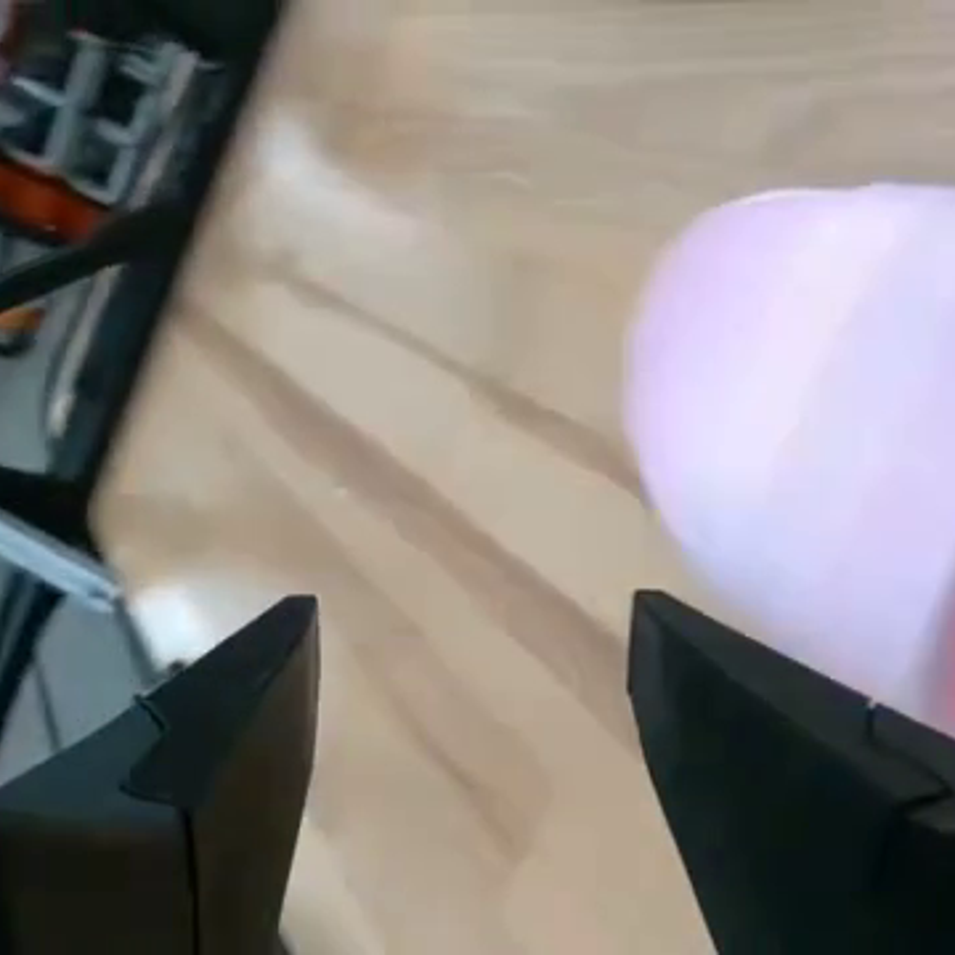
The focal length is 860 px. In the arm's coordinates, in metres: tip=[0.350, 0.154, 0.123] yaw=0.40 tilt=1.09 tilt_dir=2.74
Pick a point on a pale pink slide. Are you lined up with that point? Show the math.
Pale pink slide: at (929, 380)
Going straight down, the gripper lands at: (935, 690)
Offset right in the image ≈ 0.030 m
Offset up in the image ≈ 0.046 m
Image right, in the arm's axes = (cos(yaw), sin(yaw)) = (cos(0.40), sin(0.40)) = (0.921, 0.389)
Image up, in the arm's axes = (-sin(yaw), cos(yaw)) = (-0.389, 0.921)
Move = offset right · image right + offset up · image up = 0.030 · (0.921, 0.389) + 0.046 · (-0.389, 0.921) = (0.010, 0.054) m
Goal = tip + move = (0.350, 0.154) + (0.010, 0.054) = (0.360, 0.208) m
Distance to move = √(0.010² + 0.054²) = 0.055 m
Lined up (within 0.02 m)? 0.055 ≥ 0.02, so no
